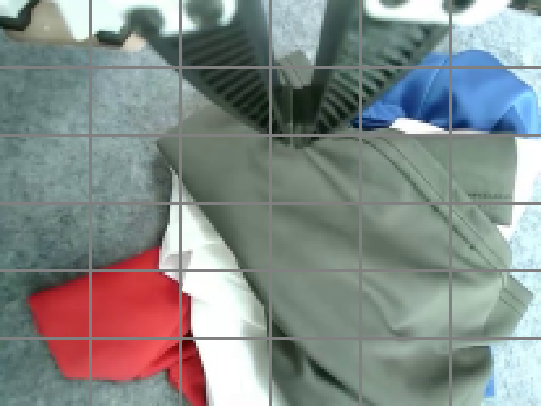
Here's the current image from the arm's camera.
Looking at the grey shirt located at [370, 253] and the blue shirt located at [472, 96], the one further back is the blue shirt.
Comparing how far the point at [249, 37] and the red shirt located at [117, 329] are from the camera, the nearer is the point at [249, 37].
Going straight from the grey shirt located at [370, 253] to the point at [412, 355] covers 2.6 inches.
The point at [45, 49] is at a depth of 8.8 inches.
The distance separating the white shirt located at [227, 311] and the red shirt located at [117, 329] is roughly 2.4 inches.
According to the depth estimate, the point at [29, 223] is 8.6 inches from the camera.
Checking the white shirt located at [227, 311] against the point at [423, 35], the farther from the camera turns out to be the white shirt located at [227, 311].
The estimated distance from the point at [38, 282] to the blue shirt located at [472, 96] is 11.0 inches.
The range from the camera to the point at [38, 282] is 8.6 inches.
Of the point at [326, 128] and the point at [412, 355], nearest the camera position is the point at [326, 128].
